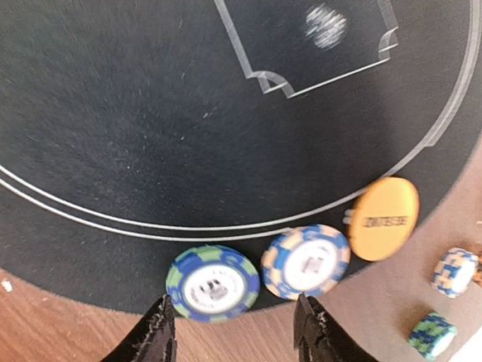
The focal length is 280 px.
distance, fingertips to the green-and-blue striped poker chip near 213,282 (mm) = 23
